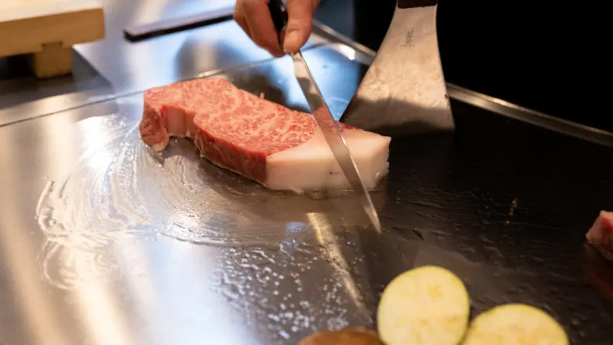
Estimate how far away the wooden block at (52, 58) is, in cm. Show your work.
Opposite edges: (32, 61), (72, 61)
Actual span ≈ 3.8 cm
Span in pixels = 72 - 32 = 40 px
Focal length ≈ 880 px
Distance = focal length * actual span / span in pixels = 880 * 3.8 / 40 = 83.6 cm
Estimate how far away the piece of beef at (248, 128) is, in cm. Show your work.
Opposite edges: (144, 95), (386, 174)
Actual span ≈ 20.5 cm
Span in pixels = sqrt((386 - 144)^2 + (174 - 95)^2) = 255 px
Distance = focal length * actual span / span in pixels = 880 * 20.5 / 255 = 70.7 cm
